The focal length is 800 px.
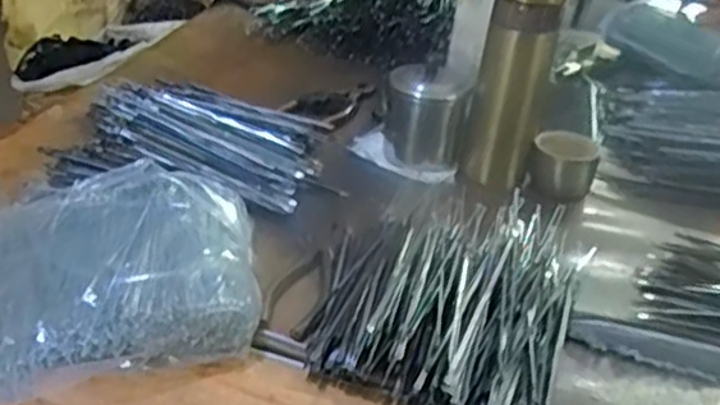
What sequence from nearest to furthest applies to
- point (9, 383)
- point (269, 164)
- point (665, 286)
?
point (9, 383) < point (665, 286) < point (269, 164)

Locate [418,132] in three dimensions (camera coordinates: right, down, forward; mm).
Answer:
(59, -72, 832)

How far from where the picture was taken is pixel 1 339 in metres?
0.541

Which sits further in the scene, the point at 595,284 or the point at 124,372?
the point at 595,284

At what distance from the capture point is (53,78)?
1501 mm

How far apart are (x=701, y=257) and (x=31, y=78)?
50.10 inches

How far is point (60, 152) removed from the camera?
0.763m

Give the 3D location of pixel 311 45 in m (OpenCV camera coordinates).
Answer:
(-0.068, -0.219, 1.118)

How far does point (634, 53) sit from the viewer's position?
1.139 meters

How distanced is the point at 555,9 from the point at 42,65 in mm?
1126

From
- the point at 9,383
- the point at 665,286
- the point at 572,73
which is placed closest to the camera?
the point at 9,383

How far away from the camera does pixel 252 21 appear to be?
114.6cm

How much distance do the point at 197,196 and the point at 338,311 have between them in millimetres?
161

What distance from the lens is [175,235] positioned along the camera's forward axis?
607 mm

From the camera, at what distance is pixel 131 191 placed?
0.657m

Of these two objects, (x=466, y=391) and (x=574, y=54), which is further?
(x=574, y=54)

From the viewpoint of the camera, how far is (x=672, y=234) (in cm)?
76.1

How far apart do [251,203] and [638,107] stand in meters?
0.488

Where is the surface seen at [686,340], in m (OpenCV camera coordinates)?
(0.241, 0.103, 0.620)

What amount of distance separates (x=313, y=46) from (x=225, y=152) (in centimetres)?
40.9

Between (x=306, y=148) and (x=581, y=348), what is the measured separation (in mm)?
326

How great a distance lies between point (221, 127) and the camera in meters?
0.774

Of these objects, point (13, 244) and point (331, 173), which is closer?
point (13, 244)
